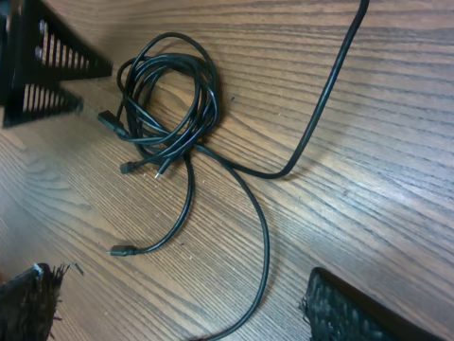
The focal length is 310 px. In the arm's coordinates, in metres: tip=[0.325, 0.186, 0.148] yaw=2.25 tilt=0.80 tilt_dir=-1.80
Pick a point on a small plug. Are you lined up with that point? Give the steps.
Small plug: pixel (120, 250)
Where the gripper would land if lowered vertically: (301, 248)
Gap right in the picture ≈ -0.184 m
Gap up in the picture ≈ -0.011 m
Picture right, in the arm's axes = (cos(yaw), sin(yaw)) = (cos(2.25), sin(2.25)) = (-0.628, 0.778)
Picture up, in the arm's axes = (-sin(yaw), cos(yaw)) = (-0.778, -0.628)
Move = gap right × picture right + gap up × picture up = -0.184 × (-0.628, 0.778) + (-0.011) × (-0.778, -0.628) = (0.124, -0.136) m
New position = tip + move = (0.325, 0.186) + (0.124, -0.136) = (0.449, 0.050) m
Length of the move = √(0.124² + (-0.136)²) = 0.184 m
Lined up (within 0.02 m)? 0.184 ≥ 0.02, so no
